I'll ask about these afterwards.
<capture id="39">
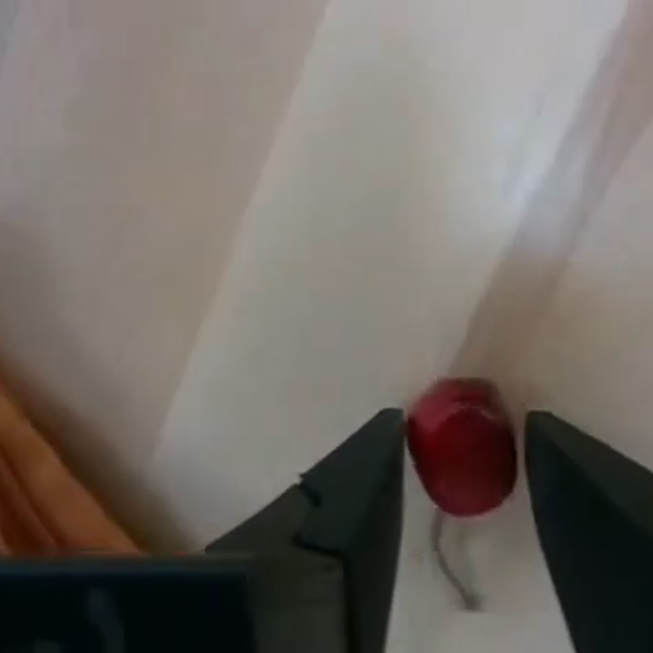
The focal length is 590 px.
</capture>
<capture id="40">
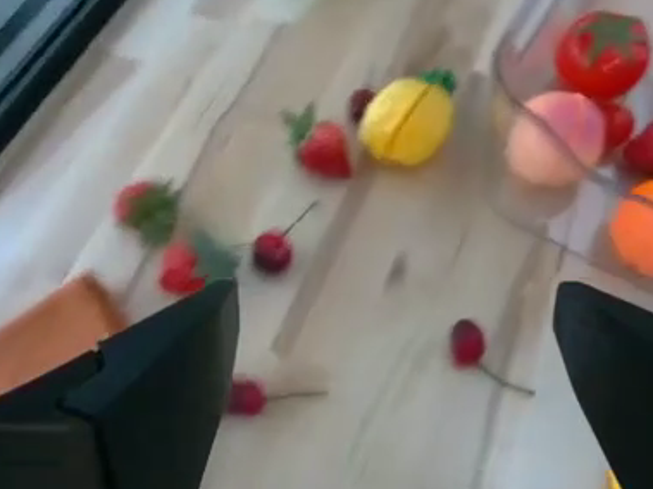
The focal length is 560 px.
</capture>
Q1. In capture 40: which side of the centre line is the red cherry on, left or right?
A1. right

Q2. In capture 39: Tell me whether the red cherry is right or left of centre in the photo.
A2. right

